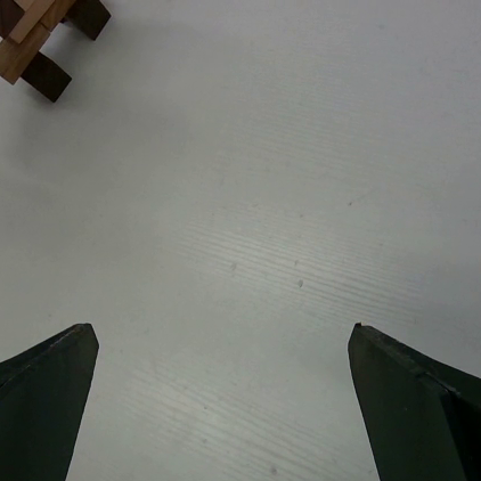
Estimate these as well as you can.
1. hmm, the brown block located at 45,74... left of my hand or right?
(1) right
(2) left
2
2. Report the depth value at the brown block located at 45,74.
(1) 408 millimetres
(2) 582 millimetres
(3) 831 millimetres
(4) 286 millimetres
1
